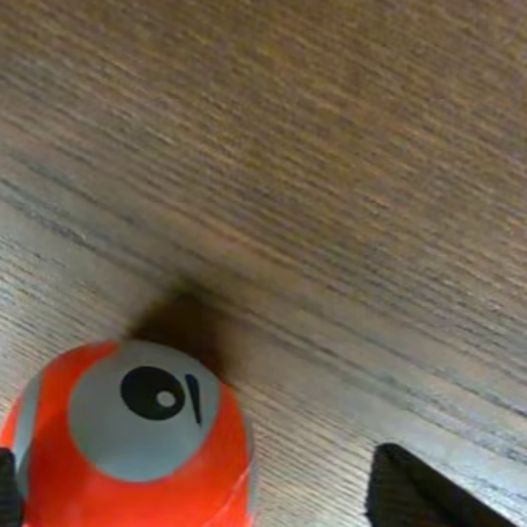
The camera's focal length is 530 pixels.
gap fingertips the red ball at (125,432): 1.5 centimeters.
